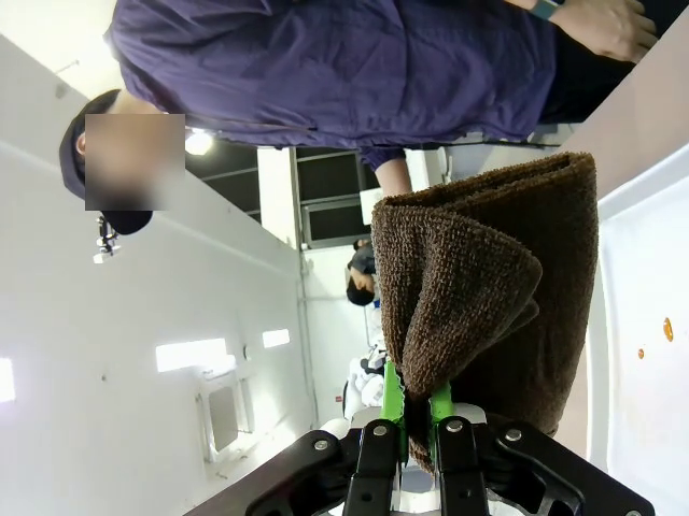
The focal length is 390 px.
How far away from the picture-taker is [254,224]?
15.115 feet

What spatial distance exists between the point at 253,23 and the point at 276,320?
4.661 meters

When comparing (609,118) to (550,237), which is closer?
(550,237)

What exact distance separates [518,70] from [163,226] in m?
2.622

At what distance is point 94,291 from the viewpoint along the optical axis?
179.9cm

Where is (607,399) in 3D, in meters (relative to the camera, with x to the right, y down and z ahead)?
(0.324, 0.156, 0.378)

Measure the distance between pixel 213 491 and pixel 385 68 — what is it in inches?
119.43

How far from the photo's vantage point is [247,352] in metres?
3.791

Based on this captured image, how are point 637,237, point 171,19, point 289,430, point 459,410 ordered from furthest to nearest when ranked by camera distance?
point 289,430, point 171,19, point 637,237, point 459,410

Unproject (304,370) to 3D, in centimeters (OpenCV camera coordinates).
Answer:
(-51.5, 149.2, 569.4)

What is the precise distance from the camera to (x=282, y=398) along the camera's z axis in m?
4.527

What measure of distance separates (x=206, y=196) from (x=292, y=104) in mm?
3122

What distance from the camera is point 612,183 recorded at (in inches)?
13.79

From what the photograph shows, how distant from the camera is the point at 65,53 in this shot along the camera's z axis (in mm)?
1871

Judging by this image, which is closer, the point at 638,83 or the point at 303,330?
the point at 638,83

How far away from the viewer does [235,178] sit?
6666mm

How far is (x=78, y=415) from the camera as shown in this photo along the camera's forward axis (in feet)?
4.922
